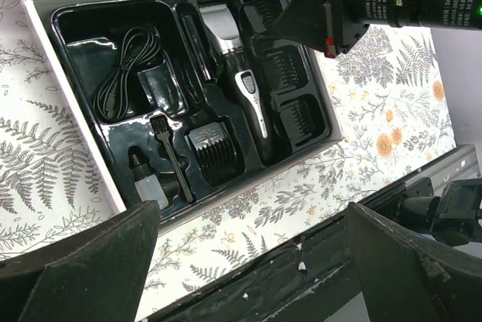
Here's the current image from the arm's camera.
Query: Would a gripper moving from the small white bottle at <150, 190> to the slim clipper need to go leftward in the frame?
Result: no
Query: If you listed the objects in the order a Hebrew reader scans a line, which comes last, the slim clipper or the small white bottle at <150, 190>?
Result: the small white bottle
